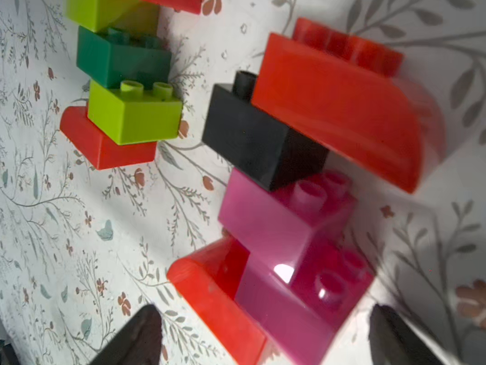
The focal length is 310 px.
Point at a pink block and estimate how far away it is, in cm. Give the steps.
Pixel: (299, 310)
Endpoints: (248, 261), (344, 321)
Apparent size = √((344 - 248)² + (321 - 261)²) = 113 px
Physical size ≈ 3.2 cm
Depth = focal length × physical size / apparent size = 310 × 3.2 / 113 = 8.8 cm
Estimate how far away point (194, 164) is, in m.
0.156
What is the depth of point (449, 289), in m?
0.090
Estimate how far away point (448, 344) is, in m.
0.092
